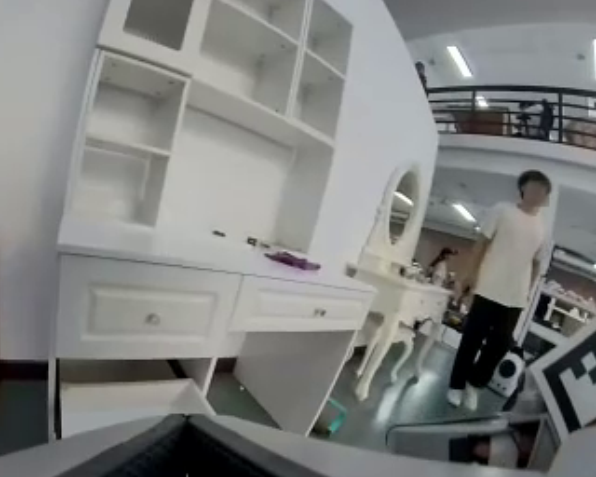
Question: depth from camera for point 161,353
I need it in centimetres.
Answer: ~51.0 cm

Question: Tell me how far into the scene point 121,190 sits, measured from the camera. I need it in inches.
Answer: ~34.9 in

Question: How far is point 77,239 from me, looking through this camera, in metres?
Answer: ~0.401 m

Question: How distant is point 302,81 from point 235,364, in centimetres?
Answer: ~150.1 cm

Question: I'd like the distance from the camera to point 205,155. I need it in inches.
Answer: ~44.1 in

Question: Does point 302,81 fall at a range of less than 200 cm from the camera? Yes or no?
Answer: yes

